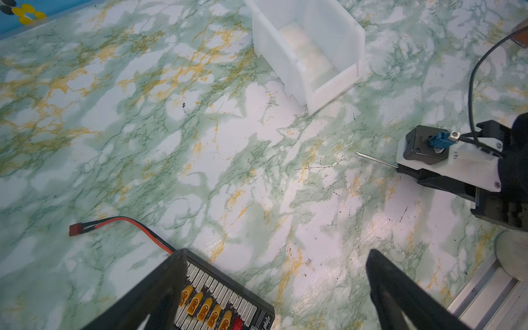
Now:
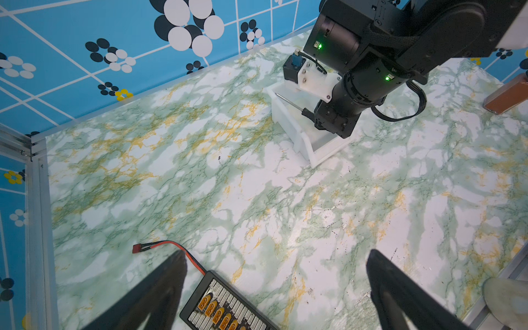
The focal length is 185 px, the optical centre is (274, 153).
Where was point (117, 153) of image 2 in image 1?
[29, 101]
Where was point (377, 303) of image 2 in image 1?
on the gripper
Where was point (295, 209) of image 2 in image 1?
[288, 168]
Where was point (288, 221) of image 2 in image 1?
[279, 183]
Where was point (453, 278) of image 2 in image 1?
[466, 235]
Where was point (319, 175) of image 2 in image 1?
[318, 125]
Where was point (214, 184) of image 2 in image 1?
[180, 141]
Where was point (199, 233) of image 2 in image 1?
[163, 204]
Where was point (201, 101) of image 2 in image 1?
[151, 24]
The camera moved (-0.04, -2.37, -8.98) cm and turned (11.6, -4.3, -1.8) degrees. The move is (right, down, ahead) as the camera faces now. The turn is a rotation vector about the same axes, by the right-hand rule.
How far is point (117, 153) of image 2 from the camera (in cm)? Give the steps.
Same point in image 1: (29, 101)
Lens distortion: small
With the camera's turn undone = (29, 101) rotated by (-11.6, 4.3, 1.8) degrees = (72, 136)
Shift in x = 72 - 117 = -45 px
Pixels from centre = 72 - 274 = -202 px
Depth = (focal length · move right - pixels from centre · move ahead) / shift = (185 · (-0.04) - (-202) · (-8.98)) / (-45) = (-7.4 - 1813.96) / (-45) = -1821.36 / (-45) = 40.5 cm
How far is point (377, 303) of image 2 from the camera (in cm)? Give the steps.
Same point in image 1: it moves with the camera, so can't triangulate
Estimated depth ≈ 8.4 cm
